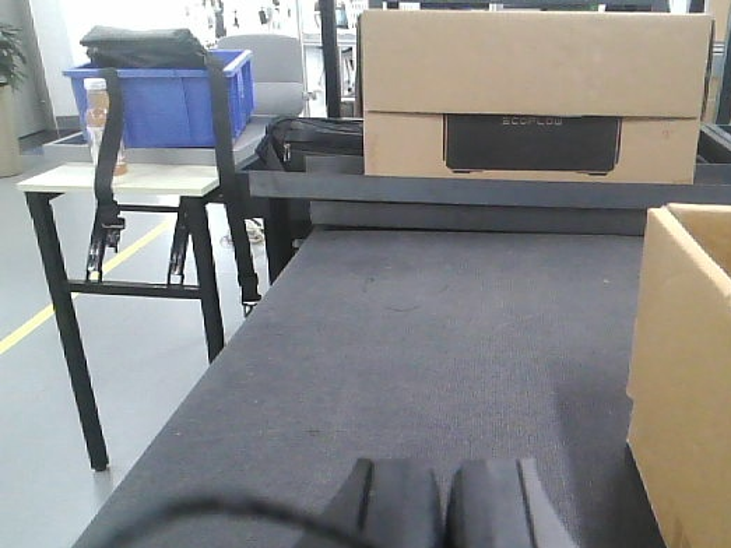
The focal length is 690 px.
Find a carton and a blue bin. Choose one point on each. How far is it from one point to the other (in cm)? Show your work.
Carton: at (573, 97), depth ≈ 93.6 cm
Blue bin: at (165, 101), depth ≈ 140.3 cm
Offset across the image ≈ 73.8 cm
Depth offset = 140.3 − 93.6 = 46.7 cm
Total distance = √(offset across the image² + depth offset²) = √(73.8² + 46.7²) = 87.3 cm
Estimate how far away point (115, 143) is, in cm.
134.2
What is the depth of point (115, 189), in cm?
133.4
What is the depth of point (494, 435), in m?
0.556
